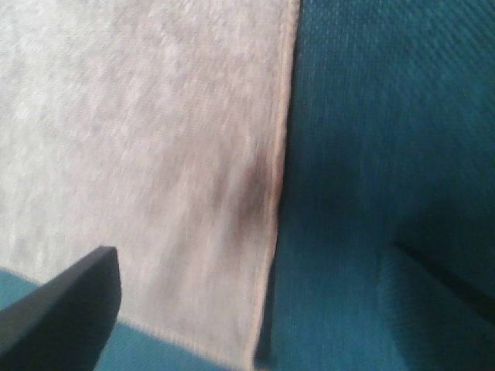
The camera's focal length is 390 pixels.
- the towel @ column 139, row 154 sideways correction: left 4.5 centimeters
- gripper-frame vertical shift to the towel @ column 139, row 154: up 2.1 centimeters
- gripper advance to level with the towel @ column 139, row 154: 5.5 centimeters
